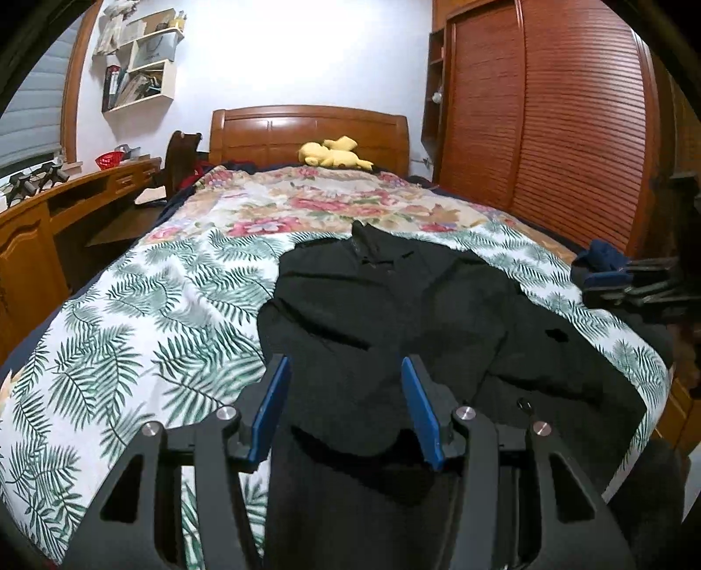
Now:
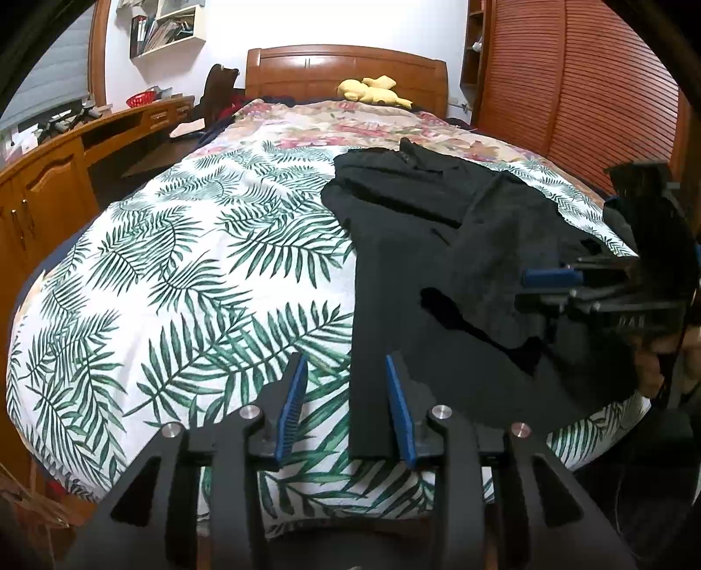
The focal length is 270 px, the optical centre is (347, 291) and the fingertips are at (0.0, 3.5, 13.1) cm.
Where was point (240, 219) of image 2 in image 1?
[174, 357]
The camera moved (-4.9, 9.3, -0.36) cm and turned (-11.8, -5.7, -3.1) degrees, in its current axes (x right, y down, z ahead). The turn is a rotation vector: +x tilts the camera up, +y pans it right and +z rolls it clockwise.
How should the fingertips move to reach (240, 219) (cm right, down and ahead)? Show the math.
Match in image 1: (174, 357)
Lens distortion: too large to triangulate
Depth ≈ 29.0 cm
Right of the camera ≈ -12.6 cm
Down from the camera ≈ -8.5 cm
From the fingertips = (right, down, depth) - fingertips = (-12.6, -8.5, 29.0) - (0.0, 3.5, 13.1) = (-12.6, -12.0, 15.9) cm
If I closed now, would that point be between the fingertips? no
